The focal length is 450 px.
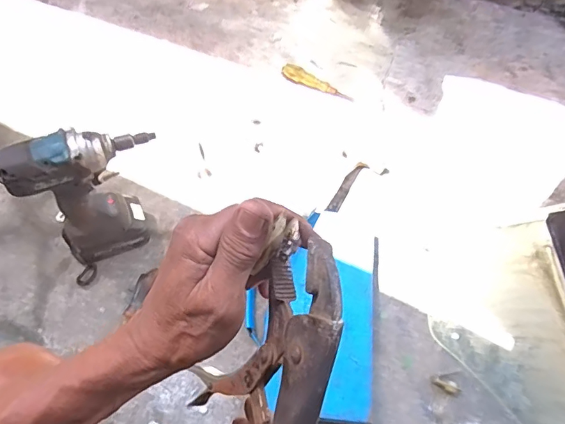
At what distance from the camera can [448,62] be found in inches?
37.21

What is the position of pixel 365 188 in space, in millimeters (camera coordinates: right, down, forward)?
(146, -42, 786)

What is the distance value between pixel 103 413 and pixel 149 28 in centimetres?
88.5

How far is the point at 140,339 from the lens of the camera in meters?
0.28

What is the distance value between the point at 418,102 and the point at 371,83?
0.10 metres

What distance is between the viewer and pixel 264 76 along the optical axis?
2.955 feet

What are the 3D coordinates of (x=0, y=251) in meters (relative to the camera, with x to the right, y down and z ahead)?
(-0.446, 0.062, 0.713)

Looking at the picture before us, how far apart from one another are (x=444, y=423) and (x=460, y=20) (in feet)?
2.74

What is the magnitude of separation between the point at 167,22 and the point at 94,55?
0.17 m

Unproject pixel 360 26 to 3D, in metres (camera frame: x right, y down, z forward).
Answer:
(0.173, -0.410, 0.993)

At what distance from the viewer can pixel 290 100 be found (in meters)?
0.87

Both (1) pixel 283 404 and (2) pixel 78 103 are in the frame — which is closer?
(1) pixel 283 404

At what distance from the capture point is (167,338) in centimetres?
26.5

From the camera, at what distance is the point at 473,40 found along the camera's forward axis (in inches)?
38.43

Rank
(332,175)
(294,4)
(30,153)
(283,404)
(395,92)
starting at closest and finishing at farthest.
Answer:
(283,404) < (30,153) < (332,175) < (395,92) < (294,4)

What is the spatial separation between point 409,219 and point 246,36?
528mm

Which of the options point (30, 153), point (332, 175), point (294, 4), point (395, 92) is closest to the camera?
point (30, 153)

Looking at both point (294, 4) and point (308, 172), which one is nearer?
point (308, 172)

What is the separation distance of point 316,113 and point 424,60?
279 millimetres

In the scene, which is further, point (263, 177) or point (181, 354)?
point (263, 177)

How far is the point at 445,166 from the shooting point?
80.4 centimetres

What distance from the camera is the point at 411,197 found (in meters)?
0.78

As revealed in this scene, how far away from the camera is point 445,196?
77.0 cm
